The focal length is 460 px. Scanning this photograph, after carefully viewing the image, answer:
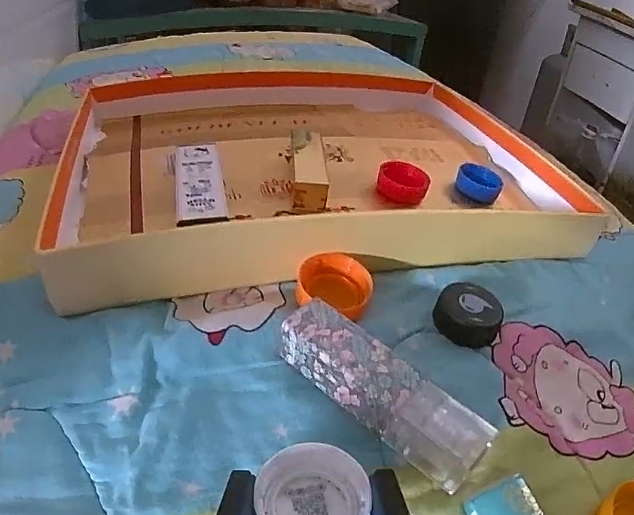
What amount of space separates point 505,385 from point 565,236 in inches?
4.73

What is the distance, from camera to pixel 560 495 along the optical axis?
0.13 metres

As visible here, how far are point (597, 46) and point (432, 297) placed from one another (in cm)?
146.1

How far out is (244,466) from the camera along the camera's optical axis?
12.8 centimetres

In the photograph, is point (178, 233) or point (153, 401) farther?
point (178, 233)

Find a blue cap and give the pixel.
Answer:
(479, 183)

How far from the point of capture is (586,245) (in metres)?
0.25

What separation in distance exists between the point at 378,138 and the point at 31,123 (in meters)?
0.30

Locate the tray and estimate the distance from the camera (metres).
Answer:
(200, 283), 0.183 metres

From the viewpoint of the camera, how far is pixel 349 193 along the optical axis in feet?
0.87

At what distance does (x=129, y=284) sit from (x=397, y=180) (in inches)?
6.76

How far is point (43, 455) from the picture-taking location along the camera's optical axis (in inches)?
4.70

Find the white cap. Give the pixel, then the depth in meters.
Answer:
(313, 510), 0.103 meters

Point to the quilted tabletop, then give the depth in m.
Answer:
(35, 411), 0.131 m

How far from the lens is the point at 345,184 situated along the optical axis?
0.27m

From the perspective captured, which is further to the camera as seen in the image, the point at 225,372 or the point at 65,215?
the point at 65,215

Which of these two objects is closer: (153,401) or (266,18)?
(153,401)

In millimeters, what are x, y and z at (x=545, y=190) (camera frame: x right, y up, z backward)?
(157, 53, -293)

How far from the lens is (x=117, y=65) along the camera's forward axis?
0.52 metres

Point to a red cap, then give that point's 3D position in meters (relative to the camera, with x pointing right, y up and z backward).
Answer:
[403,183], at (0.052, 0.046, -0.278)

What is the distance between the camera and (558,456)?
0.14 meters

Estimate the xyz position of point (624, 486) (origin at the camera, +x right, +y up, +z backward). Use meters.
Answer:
(0.106, -0.070, -0.117)
